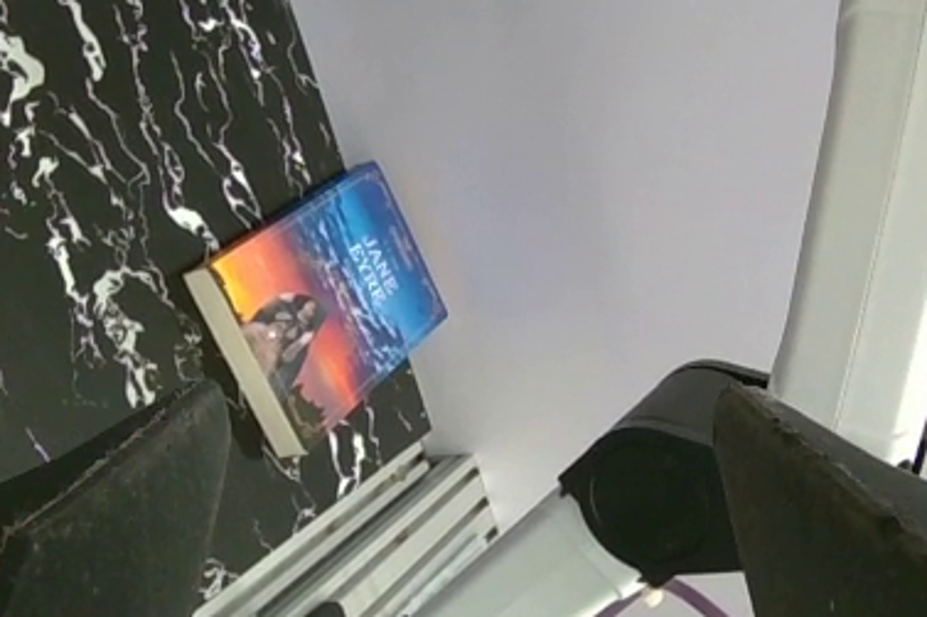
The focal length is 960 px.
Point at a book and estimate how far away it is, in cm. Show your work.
Location: (320, 301)
Opposite edges: (272, 222), (373, 388)
Apparent span = sqrt((373 - 272)^2 + (388 - 222)^2) = 194 px
Real span ≈ 14.7 cm
Distance = focal length * real span / apparent span = 960 * 14.7 / 194 = 72.7 cm
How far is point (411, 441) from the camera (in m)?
0.80
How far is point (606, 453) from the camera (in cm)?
38.1
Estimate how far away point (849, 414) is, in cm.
35.1
